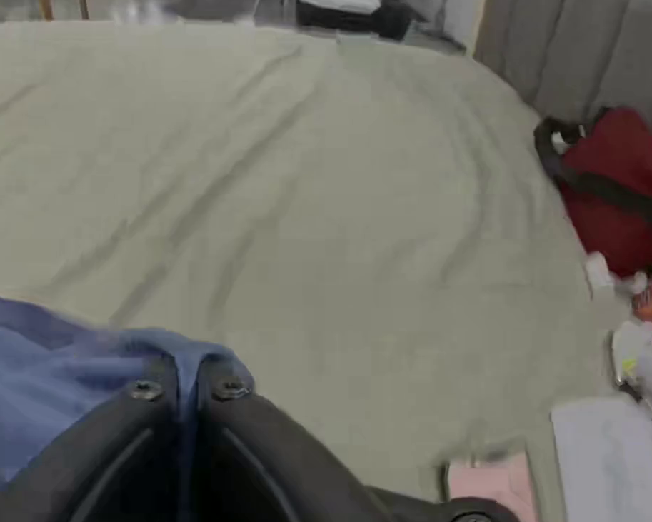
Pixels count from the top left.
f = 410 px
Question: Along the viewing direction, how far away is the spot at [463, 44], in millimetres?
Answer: Estimated at 2676 mm.

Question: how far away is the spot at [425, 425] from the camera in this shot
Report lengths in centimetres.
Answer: Looks like 29.1 cm.

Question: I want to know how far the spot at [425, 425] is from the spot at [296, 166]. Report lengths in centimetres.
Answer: It's about 31.1 cm.

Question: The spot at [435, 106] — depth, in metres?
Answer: Looks like 0.684 m.

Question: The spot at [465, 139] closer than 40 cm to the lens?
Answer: no

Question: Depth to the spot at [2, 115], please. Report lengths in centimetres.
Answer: I'd estimate 41.5 cm.

